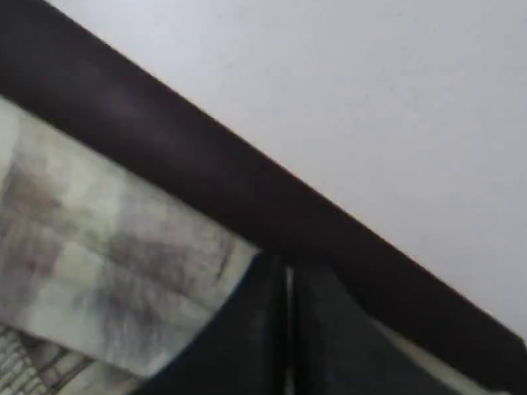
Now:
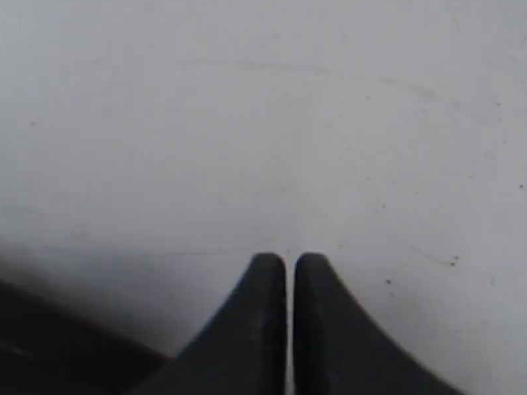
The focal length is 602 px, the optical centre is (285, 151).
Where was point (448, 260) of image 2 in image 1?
out of view
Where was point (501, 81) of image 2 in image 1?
out of view
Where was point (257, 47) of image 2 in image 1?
out of view
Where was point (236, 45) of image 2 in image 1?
out of view
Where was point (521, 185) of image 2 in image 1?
out of view
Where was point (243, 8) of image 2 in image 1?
out of view
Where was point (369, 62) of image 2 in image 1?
out of view
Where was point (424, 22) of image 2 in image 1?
out of view
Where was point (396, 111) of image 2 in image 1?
out of view
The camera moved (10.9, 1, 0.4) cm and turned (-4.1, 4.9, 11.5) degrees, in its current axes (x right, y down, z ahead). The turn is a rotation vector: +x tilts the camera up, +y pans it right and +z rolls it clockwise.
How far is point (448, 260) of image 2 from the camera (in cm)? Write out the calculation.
In image 1: out of view, so can't triangulate
Depth by eye ≈ 13.8 cm
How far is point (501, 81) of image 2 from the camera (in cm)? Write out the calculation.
In image 1: out of view, so can't triangulate
Depth by eye ≈ 13.6 cm
